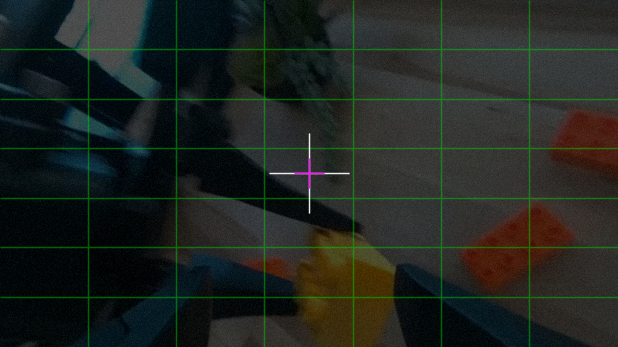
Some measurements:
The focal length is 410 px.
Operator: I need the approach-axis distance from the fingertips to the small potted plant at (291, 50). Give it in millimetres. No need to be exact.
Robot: 316 millimetres.
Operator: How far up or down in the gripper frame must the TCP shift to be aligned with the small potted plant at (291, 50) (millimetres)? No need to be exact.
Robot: 65 millimetres up.
